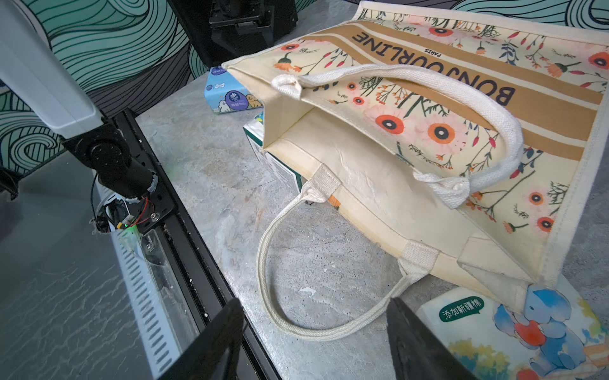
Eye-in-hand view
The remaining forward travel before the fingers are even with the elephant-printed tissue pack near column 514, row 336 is 2.4 inches.
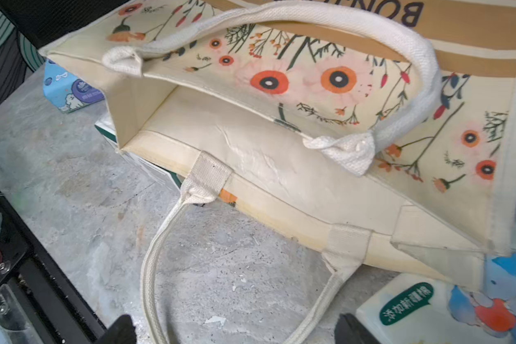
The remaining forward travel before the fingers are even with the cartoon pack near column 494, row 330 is 2.6 inches.
